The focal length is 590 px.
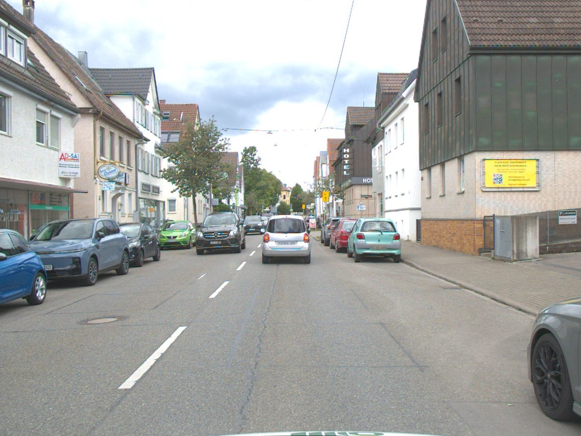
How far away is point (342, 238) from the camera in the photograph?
2460 centimetres

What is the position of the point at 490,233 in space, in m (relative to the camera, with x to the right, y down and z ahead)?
(6.95, 0.51, 20.18)

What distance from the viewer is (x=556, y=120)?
20.2 meters

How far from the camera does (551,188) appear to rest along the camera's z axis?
2027 centimetres

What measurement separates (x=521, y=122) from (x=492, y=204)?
2.80 m

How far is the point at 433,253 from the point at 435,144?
509cm

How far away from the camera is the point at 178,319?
9202 mm

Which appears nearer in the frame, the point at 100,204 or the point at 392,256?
the point at 392,256

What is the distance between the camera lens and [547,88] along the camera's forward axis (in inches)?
797

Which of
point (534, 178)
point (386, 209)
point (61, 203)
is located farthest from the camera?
point (386, 209)

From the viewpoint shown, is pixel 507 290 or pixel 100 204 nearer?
pixel 507 290

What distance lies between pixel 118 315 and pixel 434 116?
18962mm

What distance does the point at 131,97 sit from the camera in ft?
120

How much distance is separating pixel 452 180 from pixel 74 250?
1474 cm

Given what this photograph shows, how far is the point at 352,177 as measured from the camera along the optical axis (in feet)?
191

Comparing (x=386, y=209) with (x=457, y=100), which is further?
(x=386, y=209)

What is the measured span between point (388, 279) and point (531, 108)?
367 inches

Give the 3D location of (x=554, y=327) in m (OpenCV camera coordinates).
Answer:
(2.05, 0.81, 4.51)

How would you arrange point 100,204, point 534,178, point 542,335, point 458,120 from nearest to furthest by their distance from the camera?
point 542,335
point 534,178
point 458,120
point 100,204

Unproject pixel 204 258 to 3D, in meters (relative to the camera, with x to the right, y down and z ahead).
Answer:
(-3.45, 1.56, 23.77)

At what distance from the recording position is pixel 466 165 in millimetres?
21293

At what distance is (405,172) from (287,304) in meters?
23.2

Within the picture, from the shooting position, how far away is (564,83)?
20.2m
